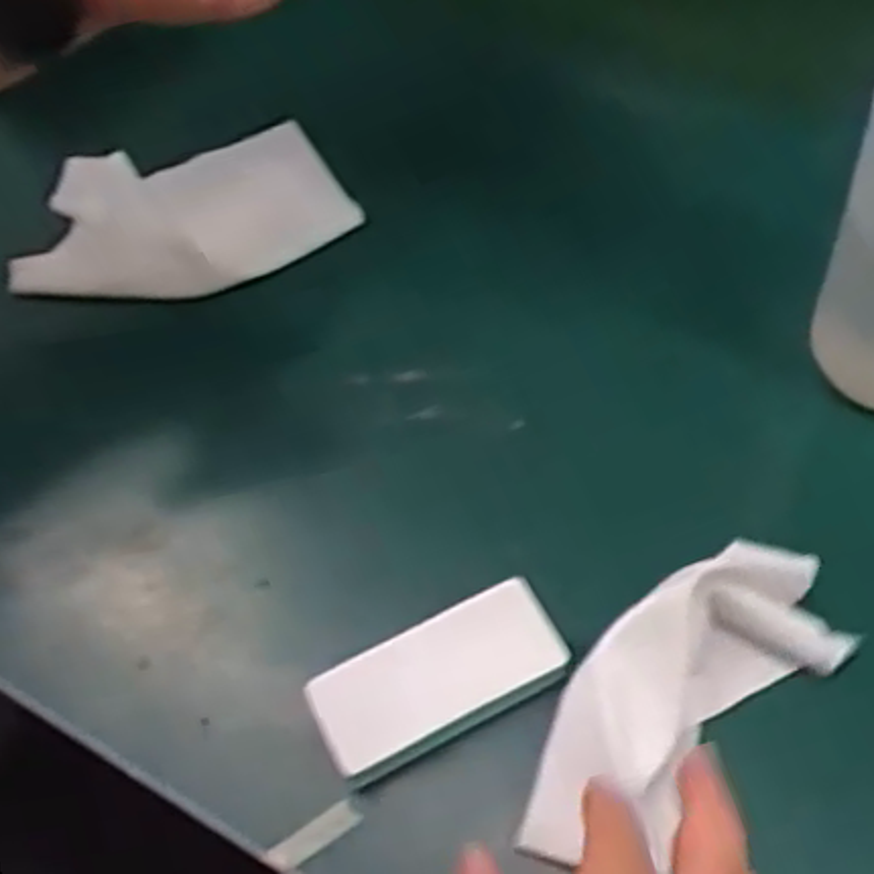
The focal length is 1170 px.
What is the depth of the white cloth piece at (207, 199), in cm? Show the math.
Endpoints: (7, 270), (363, 210)
Real size ≈ 17.8 cm
Apparent size = sqrt((363 - 7)^2 + (270 - 210)^2) = 361 px
Depth = focal length * real size / apparent size = 1170 * 17.8 / 361 = 57.7 cm
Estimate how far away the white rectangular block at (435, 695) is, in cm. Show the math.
Endpoints: (324, 741), (550, 617)
Real size ≈ 9.7 cm
Apparent size = sqrt((550 - 324)^2 + (741 - 617)^2) = 258 px
Depth = focal length * real size / apparent size = 1170 * 9.7 / 258 = 44.0 cm
